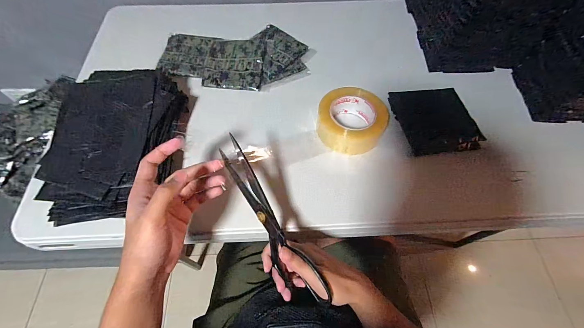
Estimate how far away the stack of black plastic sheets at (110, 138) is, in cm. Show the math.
Endpoints: (160, 70), (53, 224)
True size ≈ 31.4 cm
Size in pixels = √((160 − 53)² + (224 − 70)²) = 188 px
Focal length ≈ 270 px
Depth = focal length × true size / size in pixels = 270 × 31.4 / 188 = 45.1 cm
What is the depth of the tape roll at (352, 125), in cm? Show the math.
Endpoints: (317, 121), (389, 121)
True size ≈ 13.2 cm
Size in pixels = 389 − 317 = 72 px
Depth = focal length × true size / size in pixels = 270 × 13.2 / 72 = 49.5 cm
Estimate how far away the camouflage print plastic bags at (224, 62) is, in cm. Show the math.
Endpoints: (157, 66), (309, 50)
True size ≈ 33.5 cm
Size in pixels = √((309 − 157)² + (66 − 50)²) = 153 px
Depth = focal length × true size / size in pixels = 270 × 33.5 / 153 = 59.1 cm
